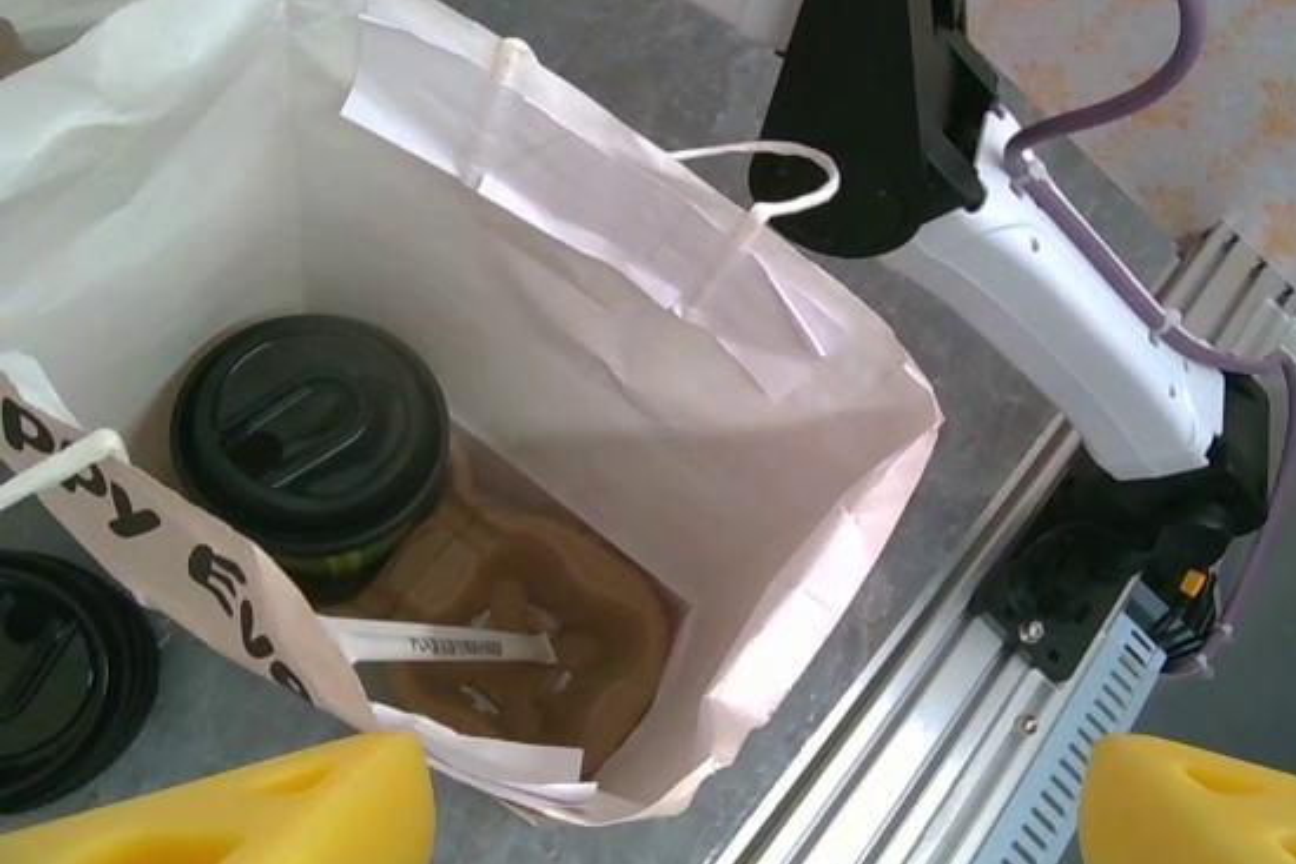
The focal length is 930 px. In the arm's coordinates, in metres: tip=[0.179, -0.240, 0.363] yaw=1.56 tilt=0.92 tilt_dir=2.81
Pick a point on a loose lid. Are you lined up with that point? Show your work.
Loose lid: pixel (48, 679)
Where the gripper would land if it went straight down: (560, 803)
Gap right in the image: about -0.147 m
Gap up in the image: about 0.045 m
Image right, in the arm's axes = (cos(yaw), sin(yaw)) = (cos(1.56), sin(1.56)) = (0.011, 1.000)
Image up, in the arm's axes = (-sin(yaw), cos(yaw)) = (-1.000, 0.011)
Move = gap right * image right + gap up * image up = -0.147 * (0.011, 1.000) + 0.045 * (-1.000, 0.011) = (-0.047, -0.147) m
Target = tip + move = (0.179, -0.240) + (-0.047, -0.147) = (0.132, -0.387) m
Length of the move = sqrt((-0.047)^2 + (-0.147)^2) = 0.154 m
Lined up (within 0.02 m)? 0.154 >= 0.02, so no
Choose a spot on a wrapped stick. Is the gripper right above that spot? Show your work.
Wrapped stick: pixel (437, 639)
Where the gripper would land if it went straight down: (560, 803)
Gap right in the image: about -0.023 m
Gap up in the image: about 0.049 m
Image right, in the arm's axes = (cos(yaw), sin(yaw)) = (cos(1.56), sin(1.56)) = (0.011, 1.000)
Image up, in the arm's axes = (-sin(yaw), cos(yaw)) = (-1.000, 0.011)
Move = gap right * image right + gap up * image up = -0.023 * (0.011, 1.000) + 0.049 * (-1.000, 0.011) = (-0.049, -0.022) m
Target = tip + move = (0.179, -0.240) + (-0.049, -0.022) = (0.130, -0.262) m
Length of the move = sqrt((-0.049)^2 + (-0.022)^2) = 0.054 m
Lined up (within 0.02 m)? 0.054 >= 0.02, so no
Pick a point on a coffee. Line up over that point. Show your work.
Coffee: pixel (307, 432)
Where the gripper would land if it went straight down: (560, 803)
Gap right in the image: about -0.071 m
Gap up in the image: about 0.118 m
Image right, in the arm's axes = (cos(yaw), sin(yaw)) = (cos(1.56), sin(1.56)) = (0.011, 1.000)
Image up, in the arm's axes = (-sin(yaw), cos(yaw)) = (-1.000, 0.011)
Move = gap right * image right + gap up * image up = -0.071 * (0.011, 1.000) + 0.118 * (-1.000, 0.011) = (-0.119, -0.070) m
Target = tip + move = (0.179, -0.240) + (-0.119, -0.070) = (0.060, -0.310) m
Length of the move = sqrt((-0.119)^2 + (-0.070)^2) = 0.138 m
Already lined up (within 0.02 m)? 0.138 >= 0.02, so no
